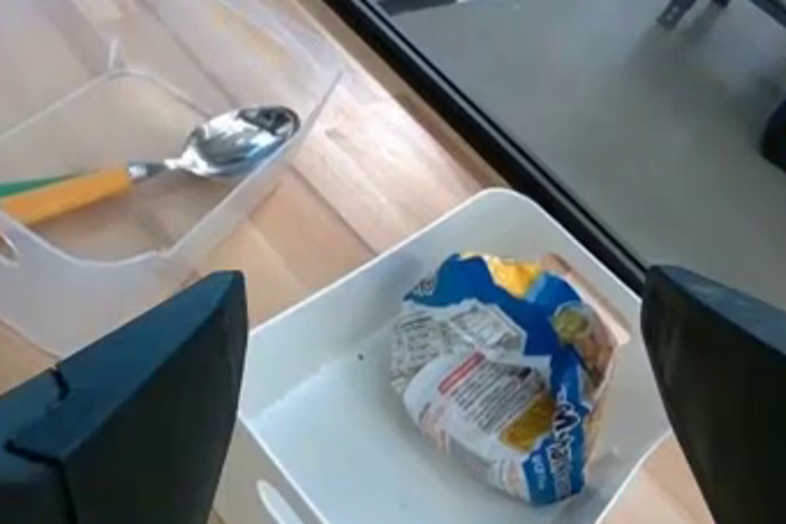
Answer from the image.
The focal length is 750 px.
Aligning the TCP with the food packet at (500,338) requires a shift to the right.
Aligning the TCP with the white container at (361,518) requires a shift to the left.
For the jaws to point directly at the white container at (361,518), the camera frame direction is down.
